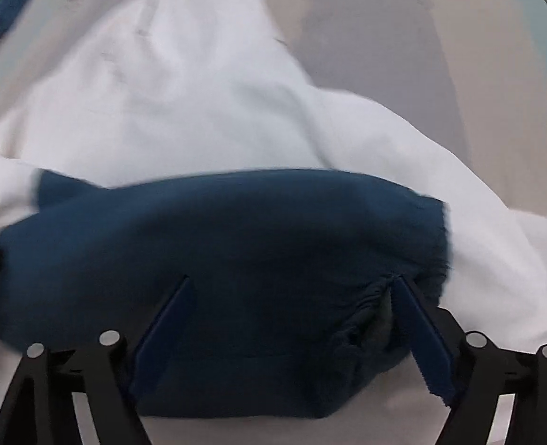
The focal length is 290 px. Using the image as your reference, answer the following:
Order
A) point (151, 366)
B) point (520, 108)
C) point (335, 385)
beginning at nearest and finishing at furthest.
point (151, 366) < point (335, 385) < point (520, 108)

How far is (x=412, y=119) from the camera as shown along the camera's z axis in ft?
0.612

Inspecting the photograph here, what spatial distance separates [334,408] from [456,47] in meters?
0.314

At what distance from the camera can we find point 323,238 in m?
0.129

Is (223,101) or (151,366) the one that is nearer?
(151,366)

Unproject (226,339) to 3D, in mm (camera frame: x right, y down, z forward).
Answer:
(-23, 56, 131)

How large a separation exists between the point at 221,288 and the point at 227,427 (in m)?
0.081

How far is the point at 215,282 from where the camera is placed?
13.3cm

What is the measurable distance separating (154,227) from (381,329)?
4.66 inches

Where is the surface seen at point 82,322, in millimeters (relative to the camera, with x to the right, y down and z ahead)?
(-105, 55, 128)

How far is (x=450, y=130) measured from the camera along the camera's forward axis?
18.0 cm

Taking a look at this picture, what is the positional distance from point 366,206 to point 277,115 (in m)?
0.090

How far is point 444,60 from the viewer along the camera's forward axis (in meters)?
0.200

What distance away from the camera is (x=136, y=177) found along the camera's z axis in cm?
18.8

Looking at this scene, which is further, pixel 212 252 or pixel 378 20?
pixel 378 20

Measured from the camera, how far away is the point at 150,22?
234mm

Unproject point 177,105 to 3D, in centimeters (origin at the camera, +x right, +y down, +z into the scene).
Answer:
(-7.4, -8.7, 20.0)

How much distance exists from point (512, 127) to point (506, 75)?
70 millimetres

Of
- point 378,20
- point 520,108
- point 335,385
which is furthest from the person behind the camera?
point 378,20

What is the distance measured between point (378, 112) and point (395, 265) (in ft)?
0.358

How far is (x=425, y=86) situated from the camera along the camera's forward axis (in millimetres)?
194

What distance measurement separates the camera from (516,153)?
16.6cm

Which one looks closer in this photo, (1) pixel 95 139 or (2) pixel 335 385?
(2) pixel 335 385
